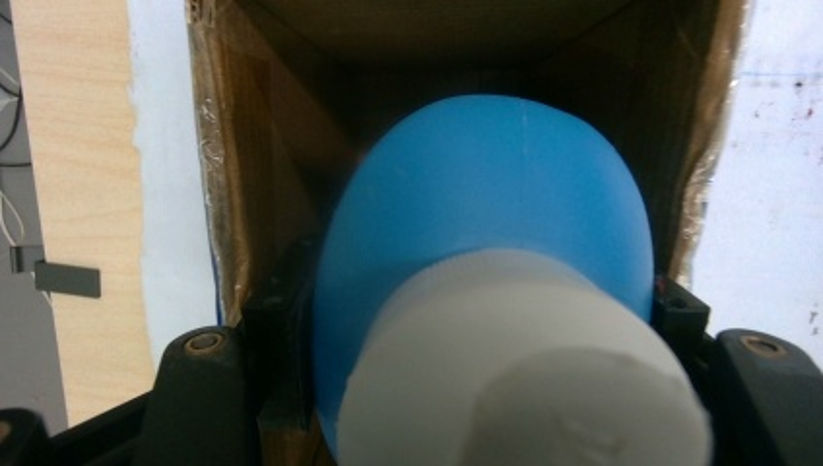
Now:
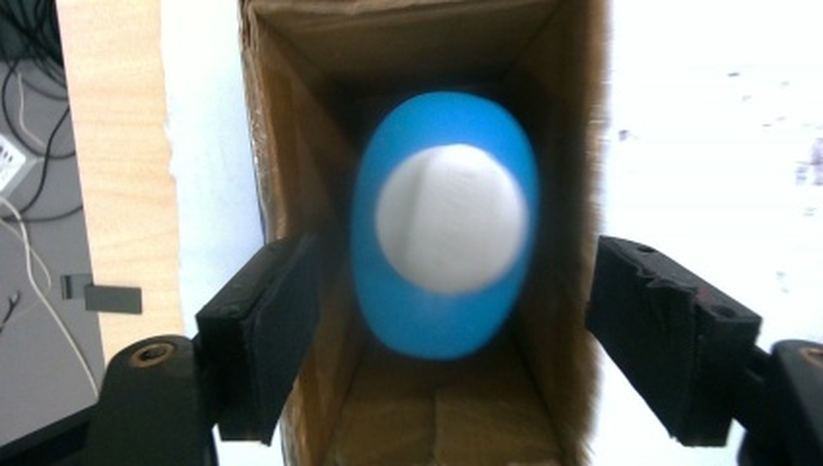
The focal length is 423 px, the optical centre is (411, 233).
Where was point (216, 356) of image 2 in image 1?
on the gripper
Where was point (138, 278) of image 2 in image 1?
[97, 258]
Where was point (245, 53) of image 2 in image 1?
[195, 28]
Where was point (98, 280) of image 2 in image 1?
[50, 257]
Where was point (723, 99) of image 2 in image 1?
[779, 113]
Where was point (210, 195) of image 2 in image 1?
[180, 173]
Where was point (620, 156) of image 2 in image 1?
hidden
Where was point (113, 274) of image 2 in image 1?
[68, 252]
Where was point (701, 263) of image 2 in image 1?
[726, 294]
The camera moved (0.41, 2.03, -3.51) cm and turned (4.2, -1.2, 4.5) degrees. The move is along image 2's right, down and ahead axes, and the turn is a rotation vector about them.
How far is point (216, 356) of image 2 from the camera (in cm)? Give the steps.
Match in image 1: it moves with the camera, so can't triangulate
Depth by eye ≈ 6.7 cm
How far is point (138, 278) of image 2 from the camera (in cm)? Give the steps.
Match in image 1: (97, 258)
Lens distortion: small
Corrected for the turn = (97, 258) rotated by (-4.2, 1.2, -4.5) degrees = (112, 313)
Disparity in y = 313 − 278 = 35 px
Pixels from centre = 313 − 233 = 80 px
Depth = (focal length × move down − pixels from centre × move ahead) / disparity = (423 × 2.03 − 80 × (-3.51)) / 35 = (858.69 − (-280.8)) / 35 = 1139.49 / 35 = 32.6 cm
